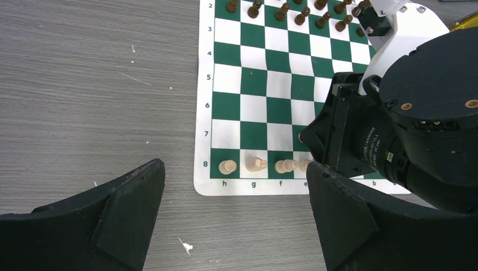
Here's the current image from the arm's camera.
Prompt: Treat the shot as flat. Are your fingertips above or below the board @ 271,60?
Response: The fingertips appear below the board @ 271,60 in the shot.

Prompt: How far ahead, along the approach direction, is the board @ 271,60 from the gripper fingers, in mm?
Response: 223 millimetres along the approach axis.

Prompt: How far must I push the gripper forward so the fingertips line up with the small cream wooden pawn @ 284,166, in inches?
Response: About 3.1 inches.

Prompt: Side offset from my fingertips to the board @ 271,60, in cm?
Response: Probably 4.9 centimetres right.

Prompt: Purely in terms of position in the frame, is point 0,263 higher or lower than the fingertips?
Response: In the frame, point 0,263 appears lower than the fingertips.

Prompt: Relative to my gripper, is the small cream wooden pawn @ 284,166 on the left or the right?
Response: My answer: right.

